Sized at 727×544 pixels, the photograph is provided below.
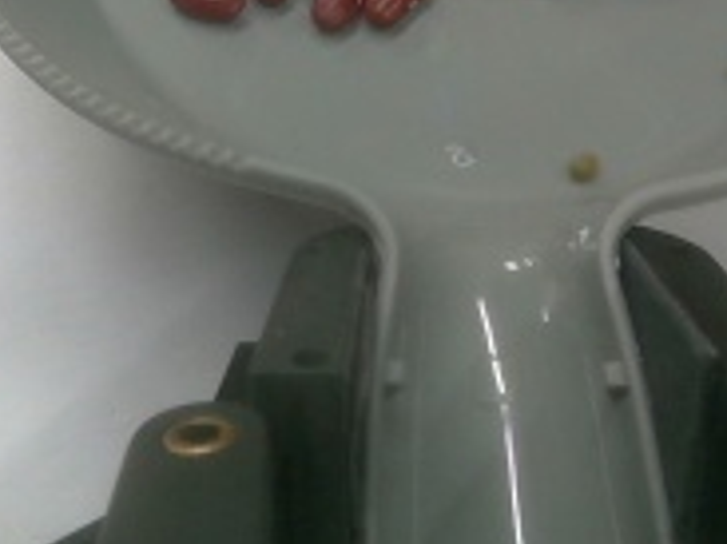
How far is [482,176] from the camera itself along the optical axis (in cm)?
14.1

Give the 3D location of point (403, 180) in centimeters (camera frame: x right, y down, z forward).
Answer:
(0.7, -1.5, 13.9)

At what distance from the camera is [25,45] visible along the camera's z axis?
12.6cm

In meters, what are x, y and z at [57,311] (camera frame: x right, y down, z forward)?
(-0.052, 0.007, 0.151)

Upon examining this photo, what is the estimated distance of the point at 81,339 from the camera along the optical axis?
0.148 m

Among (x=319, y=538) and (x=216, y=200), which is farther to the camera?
(x=216, y=200)

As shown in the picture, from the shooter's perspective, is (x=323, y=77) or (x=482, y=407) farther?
(x=323, y=77)

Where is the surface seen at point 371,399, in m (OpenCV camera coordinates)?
(0.001, 0.013, 0.087)

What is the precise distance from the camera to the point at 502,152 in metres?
0.146

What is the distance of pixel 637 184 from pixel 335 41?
0.061m

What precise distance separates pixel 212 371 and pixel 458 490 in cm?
6.8

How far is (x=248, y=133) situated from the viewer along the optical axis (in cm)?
14.2

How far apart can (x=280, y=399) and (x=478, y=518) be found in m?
0.025

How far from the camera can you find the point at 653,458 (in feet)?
0.274

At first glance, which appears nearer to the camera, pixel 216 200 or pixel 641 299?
pixel 641 299

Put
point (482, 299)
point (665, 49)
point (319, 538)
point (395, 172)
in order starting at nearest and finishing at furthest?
point (319, 538)
point (482, 299)
point (395, 172)
point (665, 49)

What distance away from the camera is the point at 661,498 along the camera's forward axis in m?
0.082

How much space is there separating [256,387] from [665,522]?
0.133ft

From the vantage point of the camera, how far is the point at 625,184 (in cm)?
14.2

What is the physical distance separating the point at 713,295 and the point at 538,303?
0.022 m

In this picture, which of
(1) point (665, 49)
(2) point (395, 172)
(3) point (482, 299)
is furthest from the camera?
(1) point (665, 49)

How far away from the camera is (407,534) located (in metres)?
0.084

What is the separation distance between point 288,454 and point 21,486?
0.075 meters
